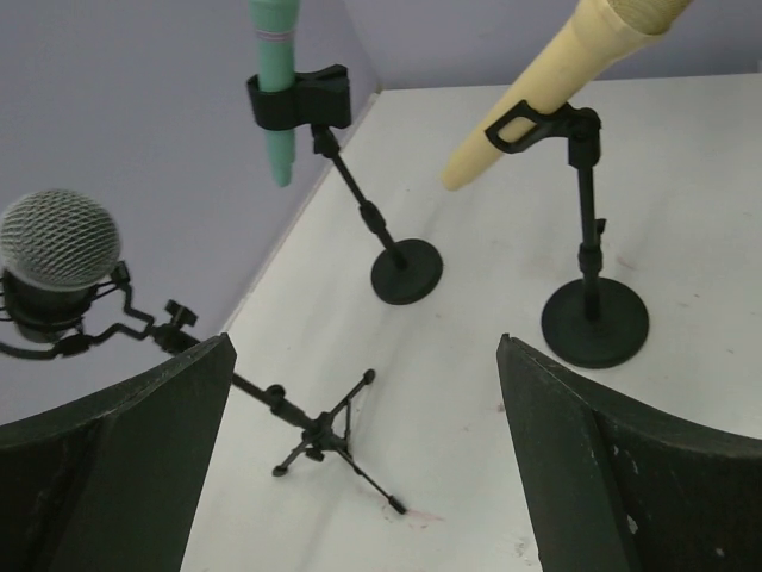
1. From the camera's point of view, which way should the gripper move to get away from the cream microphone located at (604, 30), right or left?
left
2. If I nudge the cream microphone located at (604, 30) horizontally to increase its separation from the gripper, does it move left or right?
right
